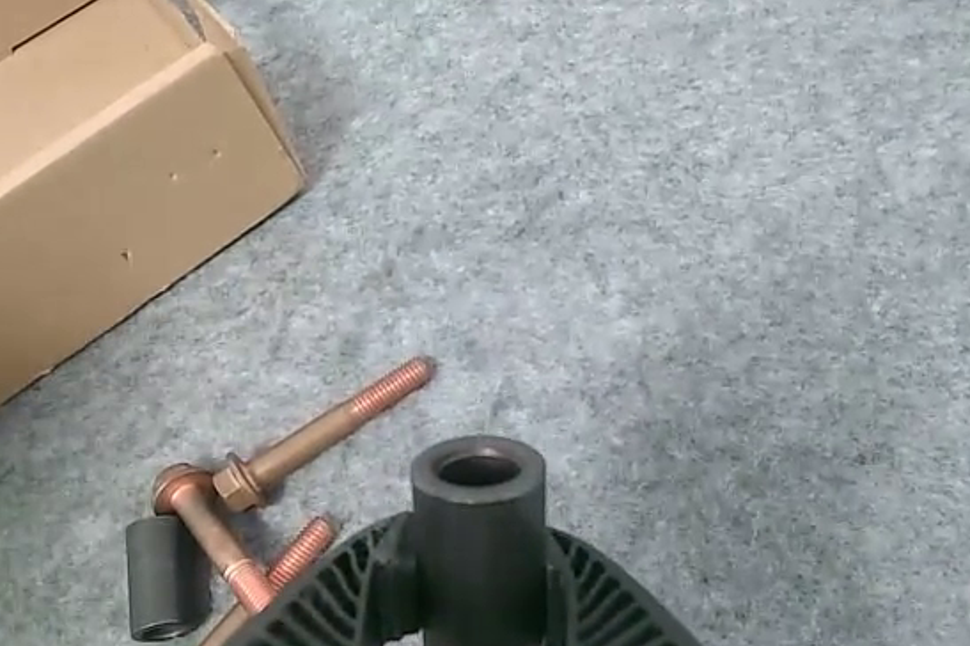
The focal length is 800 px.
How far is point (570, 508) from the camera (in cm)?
24.0
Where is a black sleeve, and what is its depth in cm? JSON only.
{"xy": [479, 611], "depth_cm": 12.0}
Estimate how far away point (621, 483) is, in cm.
24.0
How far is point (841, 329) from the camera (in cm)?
24.9
